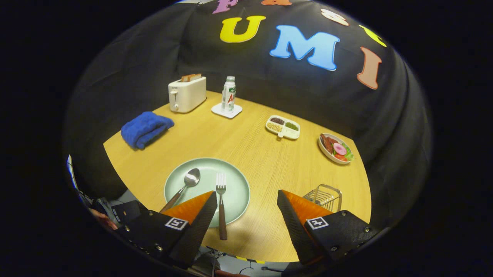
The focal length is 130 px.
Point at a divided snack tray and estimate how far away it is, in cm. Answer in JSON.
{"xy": [283, 126], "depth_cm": 53.0}
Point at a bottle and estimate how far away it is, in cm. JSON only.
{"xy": [229, 94], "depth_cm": 53.9}
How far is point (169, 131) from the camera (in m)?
0.440
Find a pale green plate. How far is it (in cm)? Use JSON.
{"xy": [235, 183], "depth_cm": 28.1}
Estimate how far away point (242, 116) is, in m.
0.598
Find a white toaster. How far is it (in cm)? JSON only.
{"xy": [188, 93], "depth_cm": 51.0}
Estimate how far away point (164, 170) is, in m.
0.285
